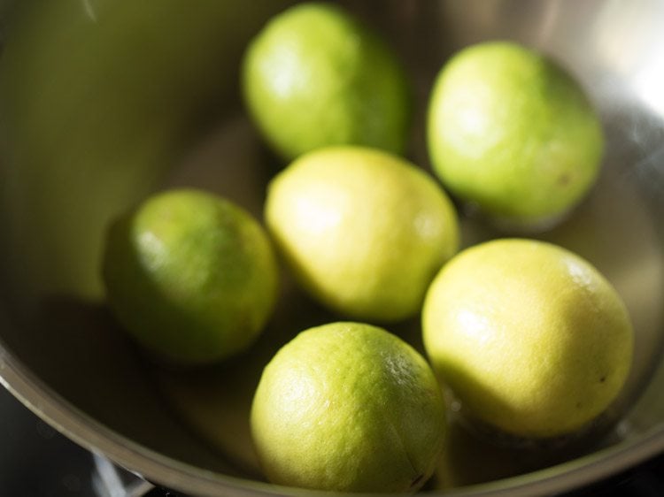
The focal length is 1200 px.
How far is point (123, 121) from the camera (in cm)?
38.7
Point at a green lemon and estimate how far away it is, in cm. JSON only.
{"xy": [527, 336], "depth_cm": 29.9}
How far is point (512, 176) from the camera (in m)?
0.348
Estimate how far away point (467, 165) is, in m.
0.354
